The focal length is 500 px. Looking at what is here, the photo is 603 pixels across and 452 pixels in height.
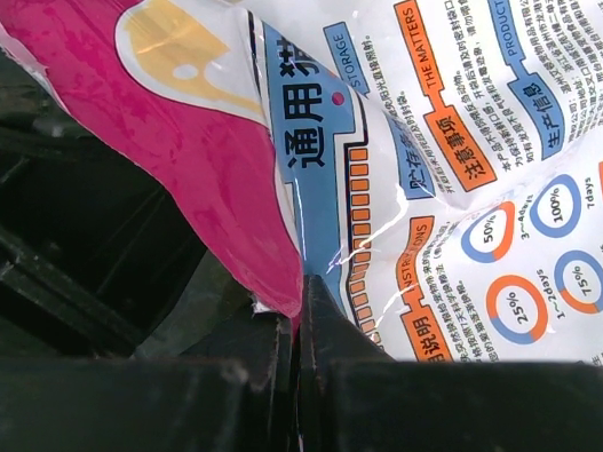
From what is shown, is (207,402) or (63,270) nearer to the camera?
(207,402)

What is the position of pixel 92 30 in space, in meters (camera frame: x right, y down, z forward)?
(-0.055, -0.051, 0.131)

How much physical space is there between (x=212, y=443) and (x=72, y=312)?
11.6 centimetres

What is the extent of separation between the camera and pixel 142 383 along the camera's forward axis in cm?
3.4

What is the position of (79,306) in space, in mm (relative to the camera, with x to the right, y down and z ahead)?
(-61, 22, 136)

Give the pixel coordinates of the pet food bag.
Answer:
(531,158)

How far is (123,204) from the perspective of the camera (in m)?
0.16

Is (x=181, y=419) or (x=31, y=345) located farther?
(x=31, y=345)

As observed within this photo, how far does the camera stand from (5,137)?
13.6 cm

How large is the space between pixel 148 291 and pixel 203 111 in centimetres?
6.6

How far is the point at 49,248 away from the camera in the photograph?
147 millimetres

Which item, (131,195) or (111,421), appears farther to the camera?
(131,195)

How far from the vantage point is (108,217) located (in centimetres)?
15.5

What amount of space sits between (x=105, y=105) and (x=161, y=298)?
0.07 meters

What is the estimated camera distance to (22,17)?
0.13 meters

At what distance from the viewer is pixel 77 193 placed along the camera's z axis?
0.492 feet

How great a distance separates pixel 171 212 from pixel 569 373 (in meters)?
0.14

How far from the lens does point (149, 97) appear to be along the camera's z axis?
131mm
